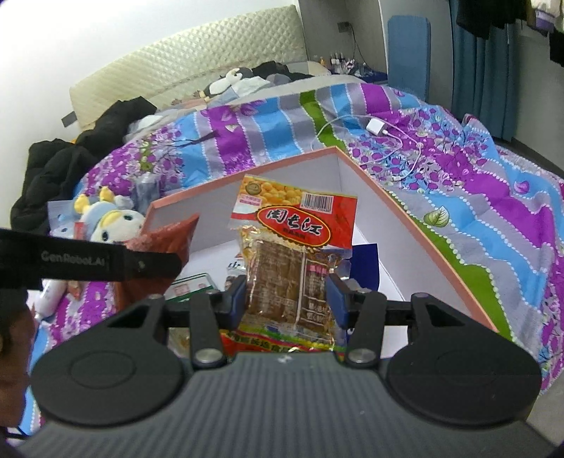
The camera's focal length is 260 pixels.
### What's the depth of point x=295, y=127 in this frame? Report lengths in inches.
26.3

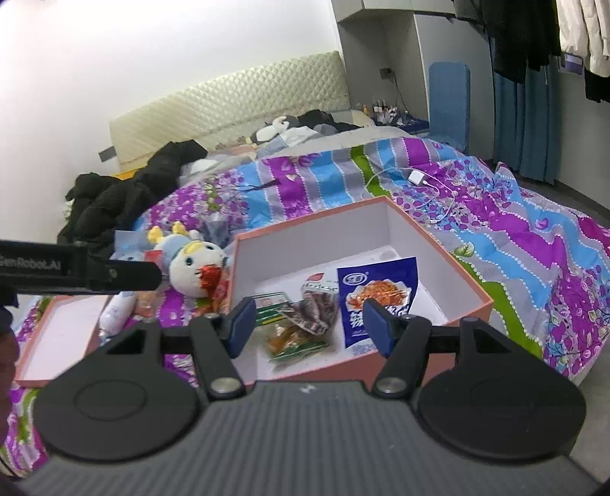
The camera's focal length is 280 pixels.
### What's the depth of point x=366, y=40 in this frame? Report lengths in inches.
71.1

